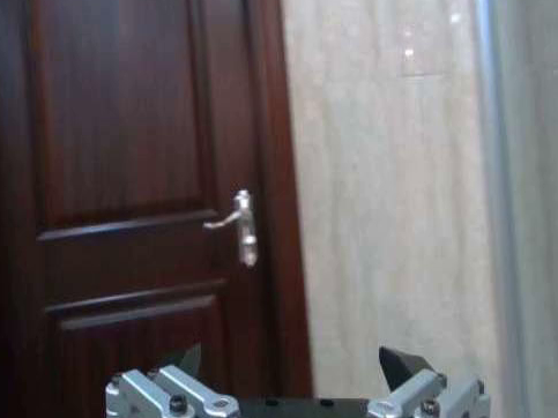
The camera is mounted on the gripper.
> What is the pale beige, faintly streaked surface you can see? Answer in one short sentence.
It is a wall with a glossy, marble-like finish.
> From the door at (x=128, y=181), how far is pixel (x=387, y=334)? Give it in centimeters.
They're about 70.2 cm apart.
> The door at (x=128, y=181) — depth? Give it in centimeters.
Roughly 94.5 cm.
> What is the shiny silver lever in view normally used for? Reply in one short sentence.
It is normally used to open and close a door.
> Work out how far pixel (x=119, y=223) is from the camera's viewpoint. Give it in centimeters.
It's about 93.5 cm away.
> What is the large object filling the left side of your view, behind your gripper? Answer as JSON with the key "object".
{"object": "door"}
